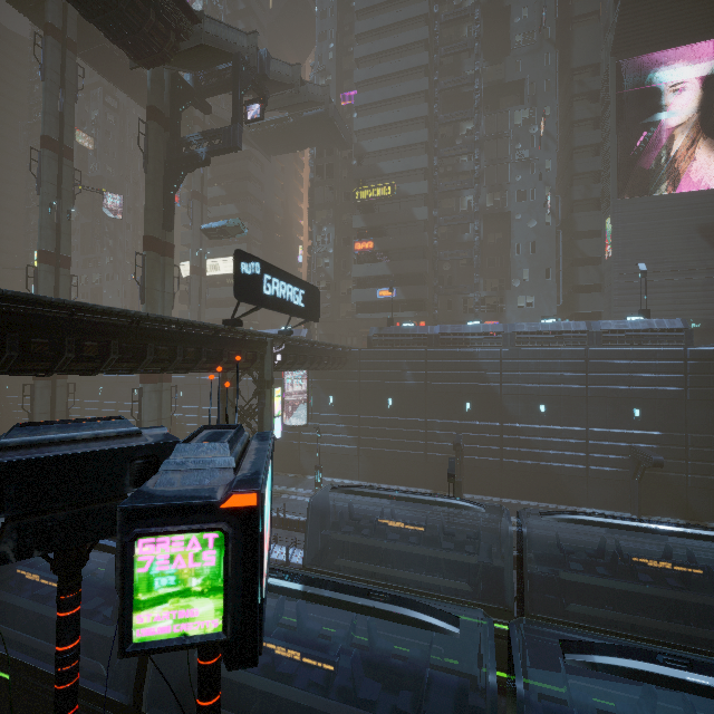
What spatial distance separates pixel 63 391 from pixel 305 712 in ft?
100

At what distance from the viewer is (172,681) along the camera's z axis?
30.4 feet

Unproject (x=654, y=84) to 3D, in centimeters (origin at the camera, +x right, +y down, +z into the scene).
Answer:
(4086, -3749, 4906)

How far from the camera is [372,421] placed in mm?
32000

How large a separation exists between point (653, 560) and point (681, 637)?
288 centimetres

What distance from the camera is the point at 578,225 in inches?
1561

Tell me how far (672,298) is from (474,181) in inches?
898

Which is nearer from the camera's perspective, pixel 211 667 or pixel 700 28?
pixel 211 667

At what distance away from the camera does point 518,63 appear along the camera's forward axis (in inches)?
1607

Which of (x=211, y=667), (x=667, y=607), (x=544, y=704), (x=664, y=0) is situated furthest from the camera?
(x=664, y=0)

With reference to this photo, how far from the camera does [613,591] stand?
13438 millimetres

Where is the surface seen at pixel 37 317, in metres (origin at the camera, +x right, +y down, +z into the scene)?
(-8.39, -1.04, 9.37)

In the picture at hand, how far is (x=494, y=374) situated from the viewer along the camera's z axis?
94.6 ft

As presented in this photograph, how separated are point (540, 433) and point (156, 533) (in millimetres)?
29718

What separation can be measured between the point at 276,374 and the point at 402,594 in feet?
81.9

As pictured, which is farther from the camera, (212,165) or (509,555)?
(212,165)

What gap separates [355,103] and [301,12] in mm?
28798

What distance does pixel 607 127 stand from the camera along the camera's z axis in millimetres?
37312

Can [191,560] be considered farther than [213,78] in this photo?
No

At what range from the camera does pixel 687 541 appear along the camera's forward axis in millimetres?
21625

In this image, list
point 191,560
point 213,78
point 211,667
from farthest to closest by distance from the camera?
point 213,78
point 211,667
point 191,560

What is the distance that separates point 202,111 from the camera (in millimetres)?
28359

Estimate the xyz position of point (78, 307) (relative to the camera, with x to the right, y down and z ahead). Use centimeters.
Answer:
(-824, -147, 1056)
